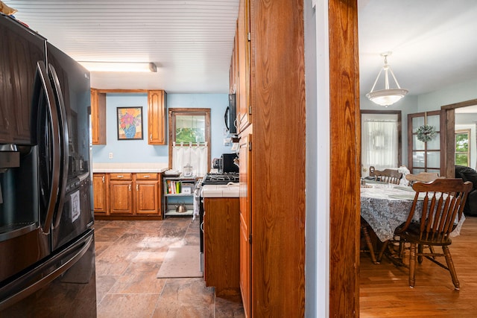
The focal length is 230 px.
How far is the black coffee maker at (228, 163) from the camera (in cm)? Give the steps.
Edges: (218, 169), (238, 169)
Real span ≈ 30.0 cm
Span in the image = 238 - 218 = 20 px
Distance = focal length * real span / span in the image = 230 * 30.0 / 20 = 345.0 cm
